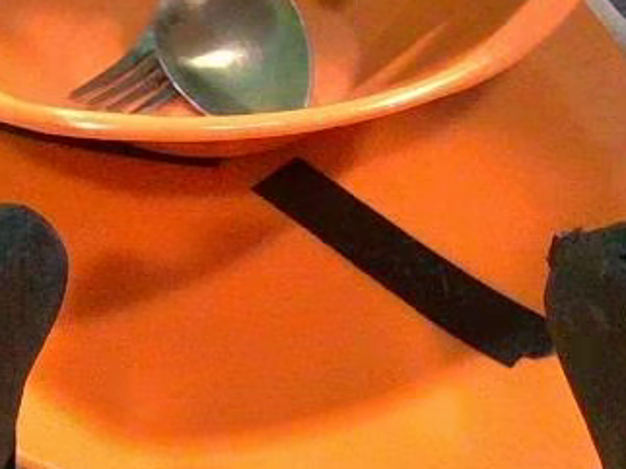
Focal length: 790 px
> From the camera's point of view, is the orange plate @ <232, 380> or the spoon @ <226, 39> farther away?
spoon
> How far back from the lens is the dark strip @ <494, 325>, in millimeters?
160
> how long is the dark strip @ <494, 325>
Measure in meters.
0.073
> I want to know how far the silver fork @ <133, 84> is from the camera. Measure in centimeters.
20.8
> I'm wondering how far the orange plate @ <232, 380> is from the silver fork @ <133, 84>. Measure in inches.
3.5
